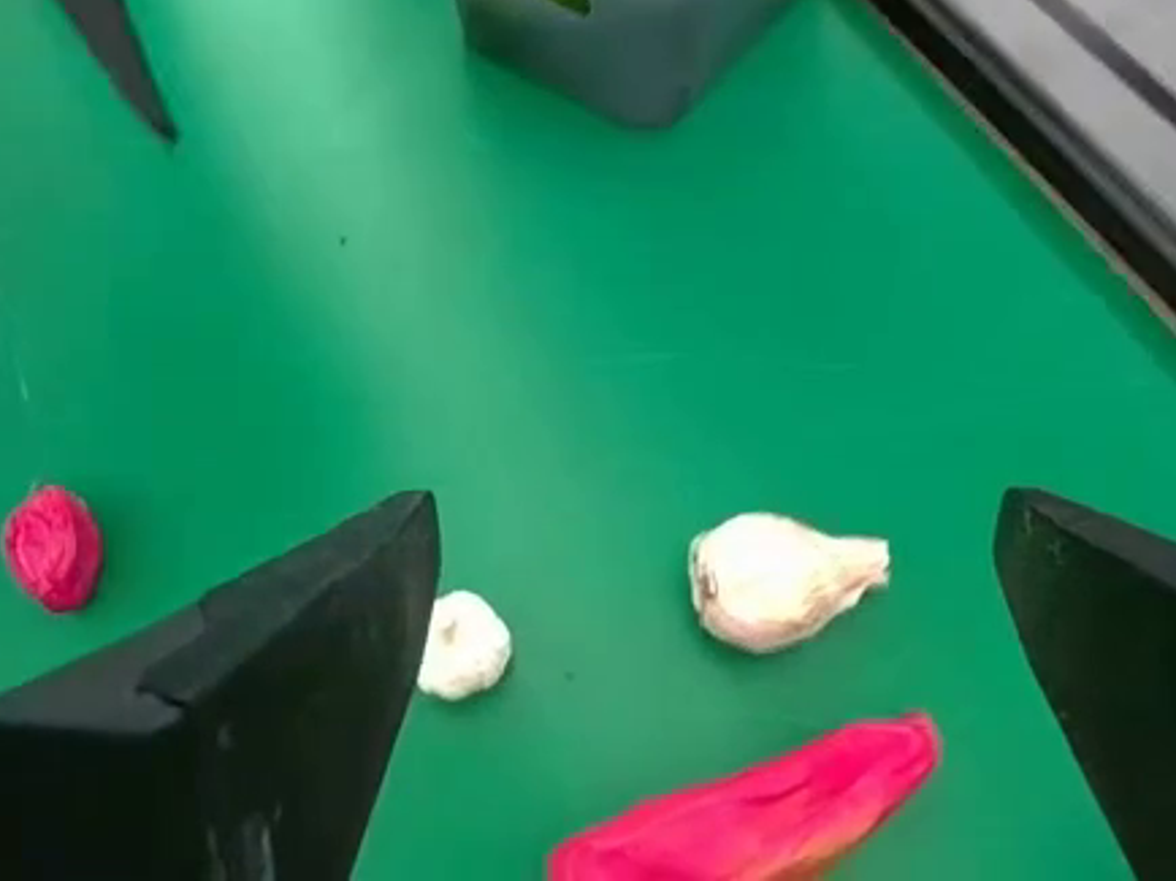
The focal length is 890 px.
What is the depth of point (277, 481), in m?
0.311
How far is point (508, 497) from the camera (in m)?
0.312
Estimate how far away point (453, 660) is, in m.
0.263
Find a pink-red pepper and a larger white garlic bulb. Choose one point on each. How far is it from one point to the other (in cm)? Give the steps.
Pink-red pepper: pixel (765, 825), depth: about 23.6 cm
Larger white garlic bulb: pixel (781, 578), depth: about 26.8 cm
Difference across the image: about 6.1 cm
Depth difference = 26.8 - 23.6 = 3.2 cm
Straight-line distance = sqrt(difference across the image^2 + depth difference^2) = sqrt(6.1^2 + 3.2^2) = 6.9 cm
